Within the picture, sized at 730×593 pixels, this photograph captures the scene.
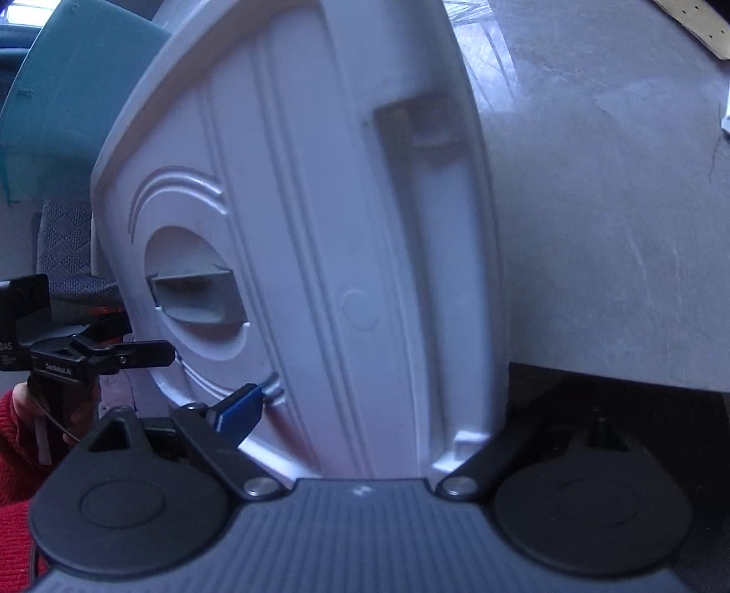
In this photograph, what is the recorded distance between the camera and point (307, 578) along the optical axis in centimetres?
3.5

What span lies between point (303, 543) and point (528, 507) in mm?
38

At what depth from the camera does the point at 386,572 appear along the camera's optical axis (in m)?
0.036

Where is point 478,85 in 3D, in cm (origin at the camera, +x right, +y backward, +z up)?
(4.2, -10.1, 8.2)

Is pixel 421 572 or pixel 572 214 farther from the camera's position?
pixel 572 214

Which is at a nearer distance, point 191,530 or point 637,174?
point 191,530

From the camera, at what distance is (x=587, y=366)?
9.0 cm

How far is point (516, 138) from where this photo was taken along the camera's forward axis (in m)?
0.094

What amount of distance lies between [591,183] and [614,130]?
2.2 cm

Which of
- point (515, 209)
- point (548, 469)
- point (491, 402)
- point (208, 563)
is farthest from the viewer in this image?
point (515, 209)

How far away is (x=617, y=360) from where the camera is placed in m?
0.084

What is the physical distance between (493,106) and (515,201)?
0.037 metres

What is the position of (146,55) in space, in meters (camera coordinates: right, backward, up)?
(-0.208, -0.204, 0.240)

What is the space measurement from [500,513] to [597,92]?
123 millimetres

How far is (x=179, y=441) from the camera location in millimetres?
78

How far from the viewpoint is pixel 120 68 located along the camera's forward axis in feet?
0.620

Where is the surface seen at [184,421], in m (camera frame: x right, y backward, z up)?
(-0.048, -0.078, -0.031)

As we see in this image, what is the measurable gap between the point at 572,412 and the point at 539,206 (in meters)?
0.062

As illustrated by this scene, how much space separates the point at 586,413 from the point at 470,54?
0.133 metres

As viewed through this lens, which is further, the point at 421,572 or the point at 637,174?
the point at 637,174

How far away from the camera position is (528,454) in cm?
7.0

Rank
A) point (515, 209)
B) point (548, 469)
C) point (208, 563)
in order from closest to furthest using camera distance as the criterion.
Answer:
point (208, 563), point (548, 469), point (515, 209)

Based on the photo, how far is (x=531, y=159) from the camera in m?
0.092
